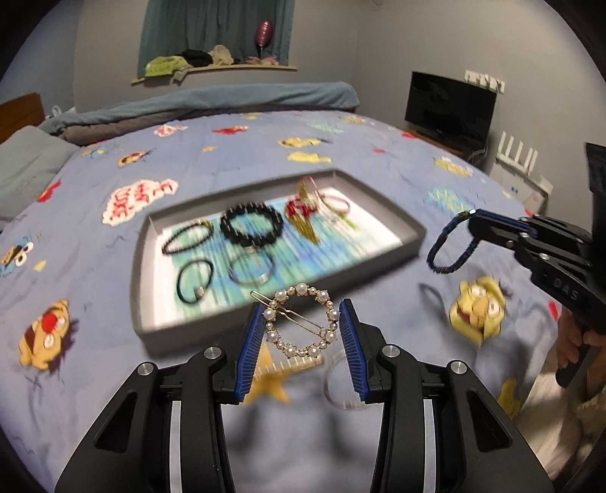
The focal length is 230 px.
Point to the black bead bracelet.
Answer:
[252,225]

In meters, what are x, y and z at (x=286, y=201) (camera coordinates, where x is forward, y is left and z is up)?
(0.331, 0.023, 0.070)

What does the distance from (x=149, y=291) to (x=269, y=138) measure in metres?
0.55

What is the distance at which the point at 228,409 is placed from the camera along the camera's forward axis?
130 mm

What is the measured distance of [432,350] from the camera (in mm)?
171

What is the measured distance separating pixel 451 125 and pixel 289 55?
1.67 m

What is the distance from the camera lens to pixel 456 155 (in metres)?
1.14

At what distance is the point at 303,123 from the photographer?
0.79 metres

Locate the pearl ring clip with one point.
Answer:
(301, 325)

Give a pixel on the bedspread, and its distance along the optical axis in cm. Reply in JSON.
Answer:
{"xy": [379, 156], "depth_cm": 54.8}

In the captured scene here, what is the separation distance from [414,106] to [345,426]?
1.90 m

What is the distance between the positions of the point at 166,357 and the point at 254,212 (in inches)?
8.47

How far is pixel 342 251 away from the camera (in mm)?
254

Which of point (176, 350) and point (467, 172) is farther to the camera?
point (467, 172)

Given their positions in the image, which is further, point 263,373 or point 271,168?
point 271,168

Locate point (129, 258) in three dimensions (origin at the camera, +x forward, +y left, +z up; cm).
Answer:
(22.7, 21.2, -1.0)

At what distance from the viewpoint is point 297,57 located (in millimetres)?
1752

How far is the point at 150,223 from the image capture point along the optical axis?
0.845ft

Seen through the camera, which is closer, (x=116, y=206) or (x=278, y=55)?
(x=116, y=206)

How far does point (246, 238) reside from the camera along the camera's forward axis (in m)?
0.25
